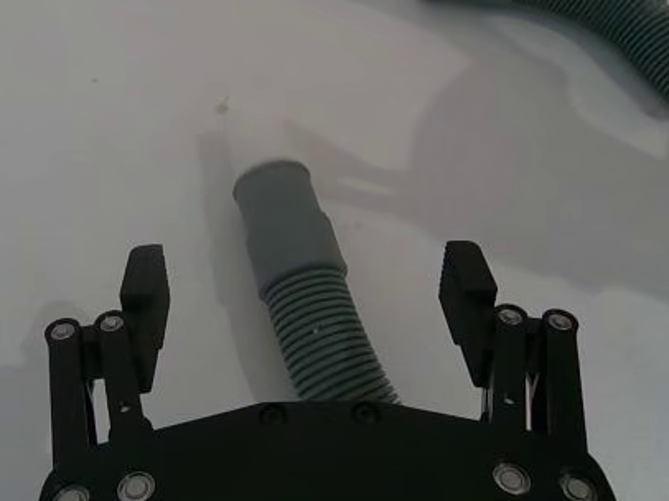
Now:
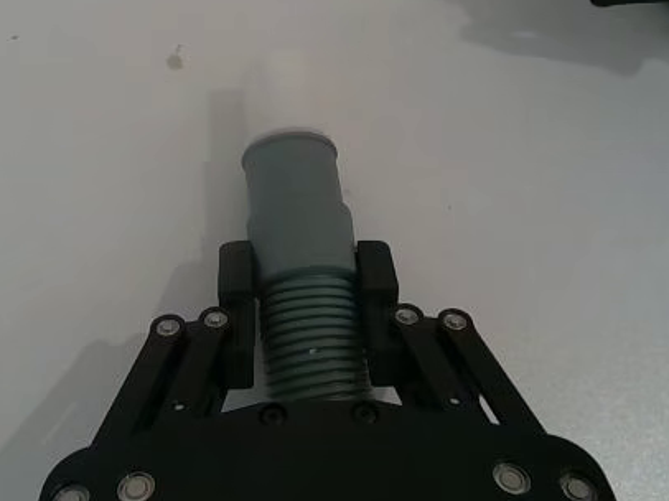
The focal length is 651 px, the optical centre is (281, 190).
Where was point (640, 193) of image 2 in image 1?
[612, 248]
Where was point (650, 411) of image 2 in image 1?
[605, 430]
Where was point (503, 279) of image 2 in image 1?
hidden
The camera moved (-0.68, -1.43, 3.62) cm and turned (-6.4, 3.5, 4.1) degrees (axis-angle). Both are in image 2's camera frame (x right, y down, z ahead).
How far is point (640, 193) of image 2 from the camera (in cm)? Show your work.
Match in image 1: (612, 248)
Lens distortion: small
Corrected for the turn = (612, 248) rotated by (6.4, -3.5, -4.1) degrees = (564, 153)
Shift in x = 564 - 640 = -76 px
Pixels from centre = 564 - 281 = 283 px
Depth = (focal length * move right - pixels from centre * move ahead) / shift = (651 * (-0.68) - 283 * 3.62) / (-76) = (-442.68 - 1024.46) / (-76) = -1467.14 / (-76) = 19.3 cm
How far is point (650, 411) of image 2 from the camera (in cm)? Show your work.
Match in image 1: (605, 430)
Lens distortion: small
Corrected for the turn = (605, 430) rotated by (6.4, -3.5, -4.1) degrees = (560, 324)
Shift in x = 560 - 650 = -90 px
Pixels from centre = 560 - 281 = 279 px
Depth = (focal length * move right - pixels from centre * move ahead) / shift = (651 * (-0.68) - 279 * 3.62) / (-90) = (-442.68 - 1009.98) / (-90) = -1452.66 / (-90) = 16.1 cm
